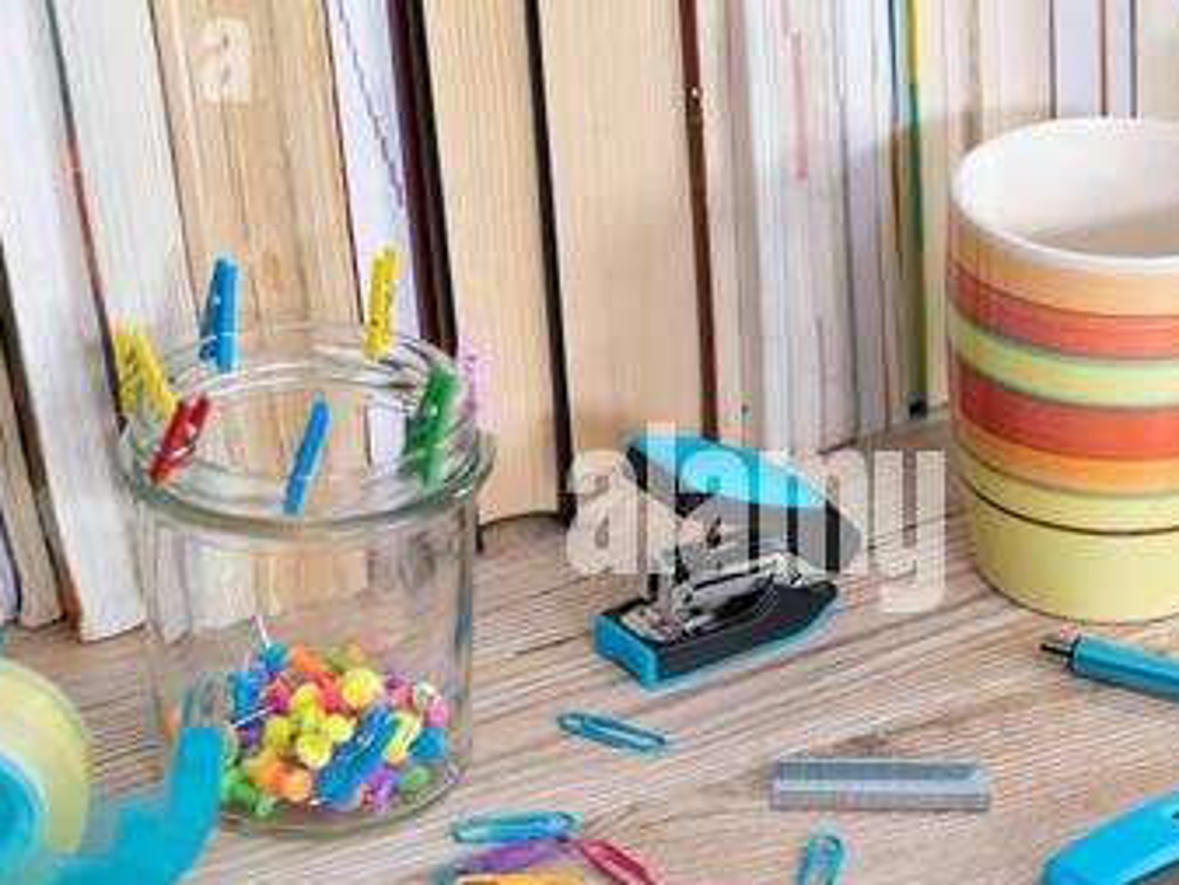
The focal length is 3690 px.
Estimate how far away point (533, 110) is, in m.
0.808
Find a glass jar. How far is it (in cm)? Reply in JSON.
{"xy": [316, 571], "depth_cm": 81.0}
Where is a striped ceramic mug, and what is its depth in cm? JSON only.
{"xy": [1138, 358], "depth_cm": 78.1}
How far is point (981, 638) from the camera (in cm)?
82.4
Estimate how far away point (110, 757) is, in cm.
78.4
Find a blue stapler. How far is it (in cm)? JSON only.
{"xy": [725, 561], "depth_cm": 82.5}
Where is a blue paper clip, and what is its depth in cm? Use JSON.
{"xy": [512, 827], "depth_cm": 76.3}
